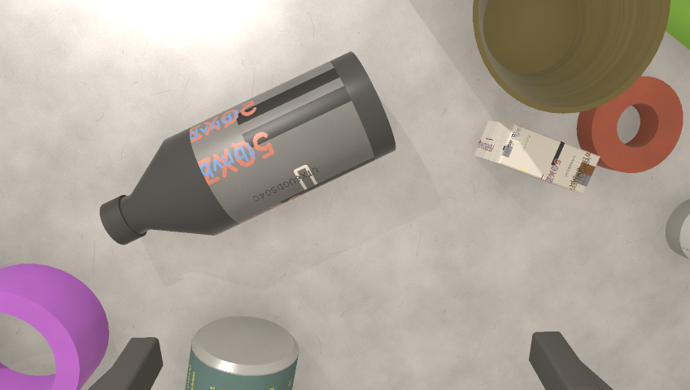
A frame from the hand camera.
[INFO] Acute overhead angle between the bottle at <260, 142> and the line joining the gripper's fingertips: 24°
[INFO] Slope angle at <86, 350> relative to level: 90°
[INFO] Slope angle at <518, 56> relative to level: 0°
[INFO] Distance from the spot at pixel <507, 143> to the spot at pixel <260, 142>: 16 cm
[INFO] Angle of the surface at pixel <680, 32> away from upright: 0°
